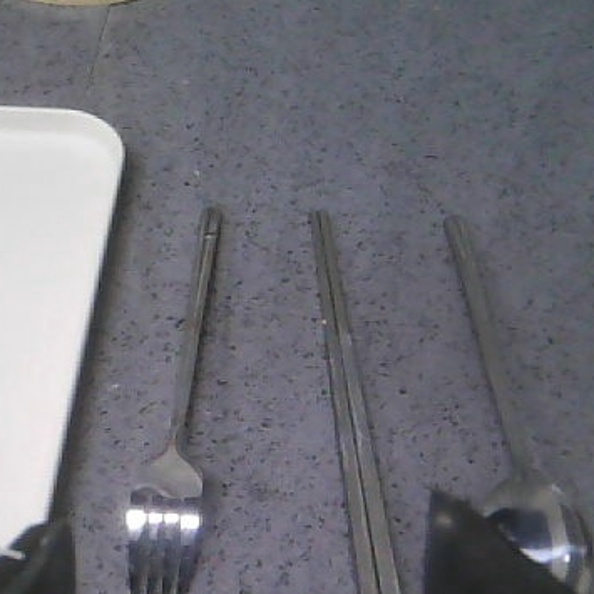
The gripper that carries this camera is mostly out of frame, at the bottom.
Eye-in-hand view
* **fingertip proximity the spoon or the fork:** the fork
